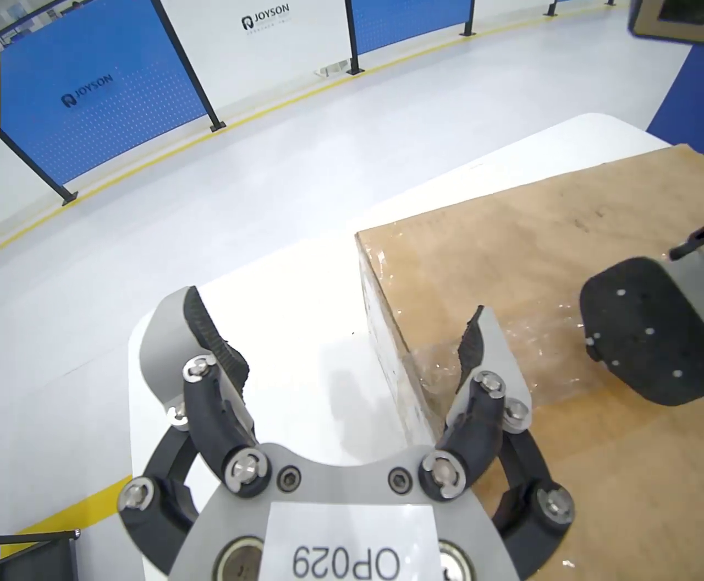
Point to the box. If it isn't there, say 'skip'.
<550, 246>
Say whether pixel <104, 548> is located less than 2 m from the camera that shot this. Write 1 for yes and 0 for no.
1
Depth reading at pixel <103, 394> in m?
Estimated at 1.041 m.
